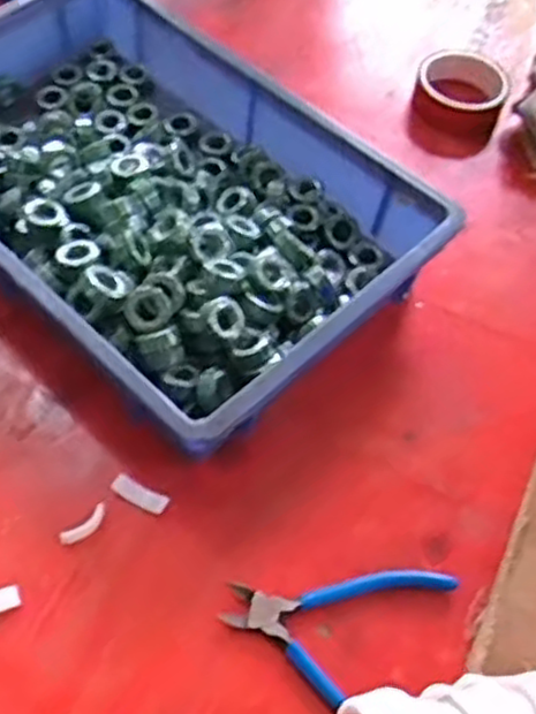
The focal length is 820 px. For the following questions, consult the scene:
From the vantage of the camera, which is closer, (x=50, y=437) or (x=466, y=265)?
(x=50, y=437)

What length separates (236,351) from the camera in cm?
57.0

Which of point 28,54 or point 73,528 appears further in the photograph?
point 28,54

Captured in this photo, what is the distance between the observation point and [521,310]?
684 mm

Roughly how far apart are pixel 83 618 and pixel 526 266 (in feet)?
1.52

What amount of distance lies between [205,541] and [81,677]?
0.380 feet

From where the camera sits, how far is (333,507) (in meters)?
0.58

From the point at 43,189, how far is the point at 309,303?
0.752 ft

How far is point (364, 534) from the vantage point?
57.2 cm

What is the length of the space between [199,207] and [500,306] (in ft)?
0.86

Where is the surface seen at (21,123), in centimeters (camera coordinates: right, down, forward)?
(-23.2, -22.0, 75.9)

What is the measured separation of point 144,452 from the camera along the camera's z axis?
577 mm

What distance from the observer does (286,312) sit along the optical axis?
60.0 centimetres

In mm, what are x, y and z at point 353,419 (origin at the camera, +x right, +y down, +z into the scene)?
(63, 47, 613)

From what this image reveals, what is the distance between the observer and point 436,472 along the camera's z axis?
59.5cm

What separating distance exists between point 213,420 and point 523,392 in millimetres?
258

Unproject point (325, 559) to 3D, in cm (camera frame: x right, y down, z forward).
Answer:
(3.9, 13.8, 56.0)

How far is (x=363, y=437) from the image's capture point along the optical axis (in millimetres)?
607

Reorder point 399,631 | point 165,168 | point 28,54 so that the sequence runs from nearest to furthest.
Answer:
point 399,631
point 165,168
point 28,54

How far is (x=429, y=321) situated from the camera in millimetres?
672

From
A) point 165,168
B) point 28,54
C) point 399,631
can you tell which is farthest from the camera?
point 28,54

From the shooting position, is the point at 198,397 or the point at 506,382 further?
the point at 506,382

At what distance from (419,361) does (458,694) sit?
0.934 ft
